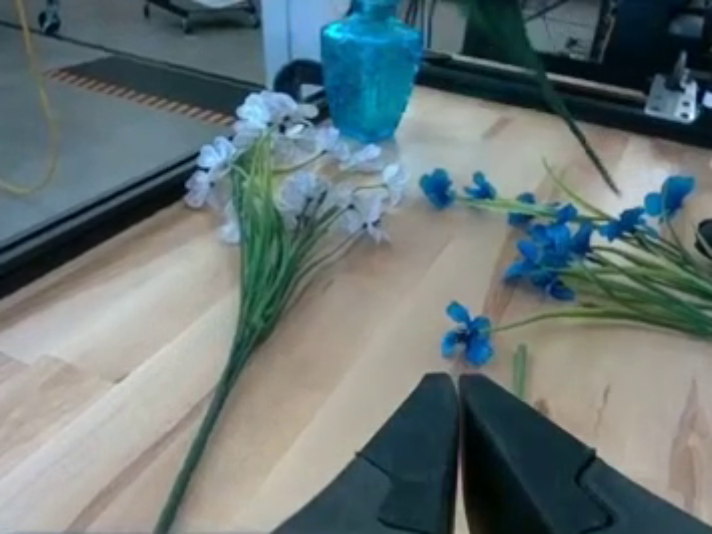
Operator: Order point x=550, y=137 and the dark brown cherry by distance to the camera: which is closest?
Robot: dark brown cherry not found
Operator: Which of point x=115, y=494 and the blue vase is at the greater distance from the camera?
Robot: the blue vase
